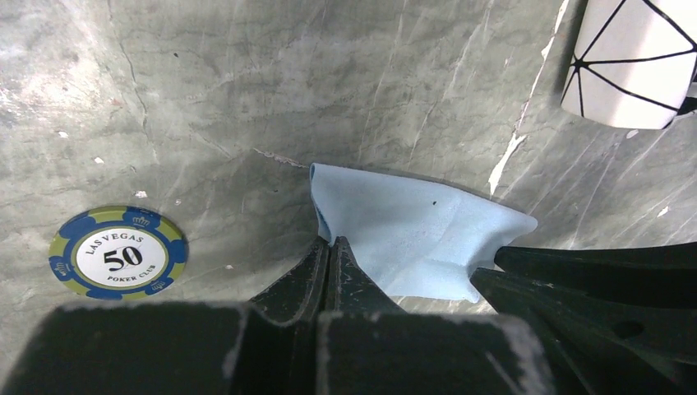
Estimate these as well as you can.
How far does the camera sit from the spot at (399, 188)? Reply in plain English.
I'd estimate 148 millimetres.

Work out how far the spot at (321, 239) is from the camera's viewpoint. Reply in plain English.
It's roughly 135 millimetres from the lens.

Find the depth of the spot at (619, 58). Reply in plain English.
Maybe 120 millimetres.

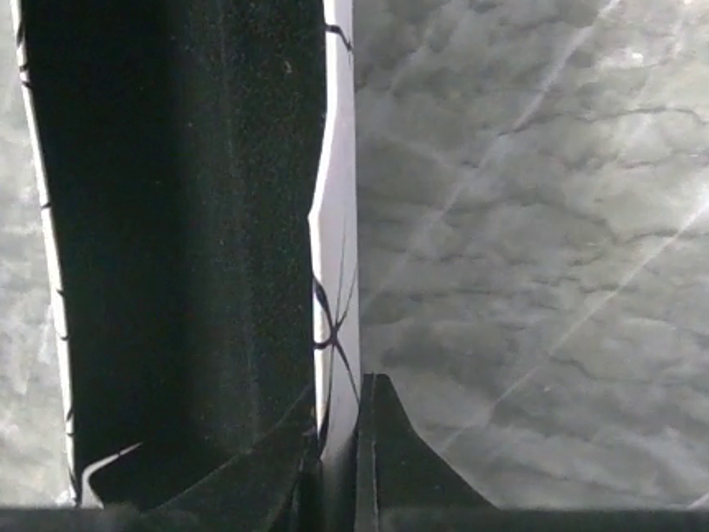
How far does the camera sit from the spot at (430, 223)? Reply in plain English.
I'd estimate 147 millimetres.

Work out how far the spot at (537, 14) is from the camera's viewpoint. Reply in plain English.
It's roughly 125 millimetres from the lens.

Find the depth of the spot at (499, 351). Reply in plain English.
Maybe 146 millimetres.

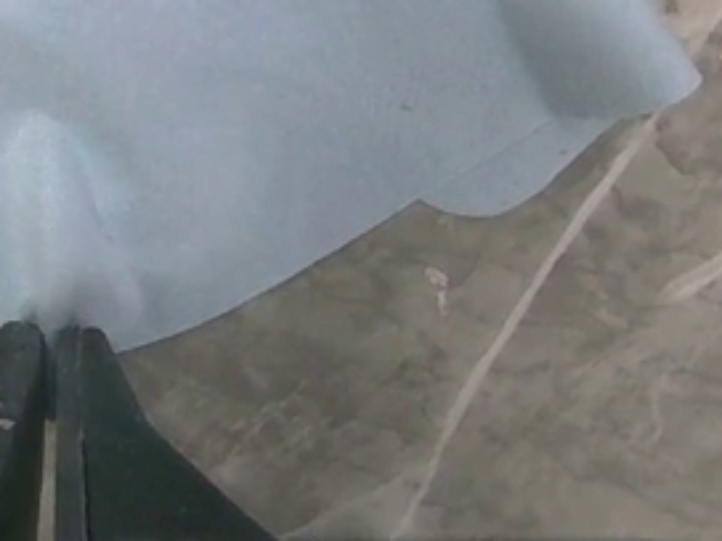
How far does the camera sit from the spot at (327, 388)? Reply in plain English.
I'd estimate 159 millimetres.

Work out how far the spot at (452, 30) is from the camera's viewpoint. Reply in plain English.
It's roughly 140 millimetres from the lens.

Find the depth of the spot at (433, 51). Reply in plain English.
Maybe 141 millimetres.

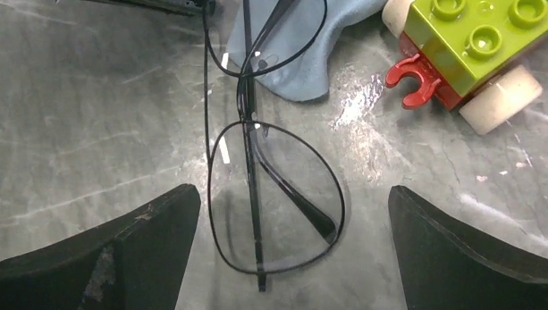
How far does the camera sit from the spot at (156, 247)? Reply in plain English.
I'd estimate 115 millimetres.

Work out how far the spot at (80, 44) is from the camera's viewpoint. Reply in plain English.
It's roughly 194 millimetres from the lens.

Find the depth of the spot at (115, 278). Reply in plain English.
Maybe 92 millimetres.

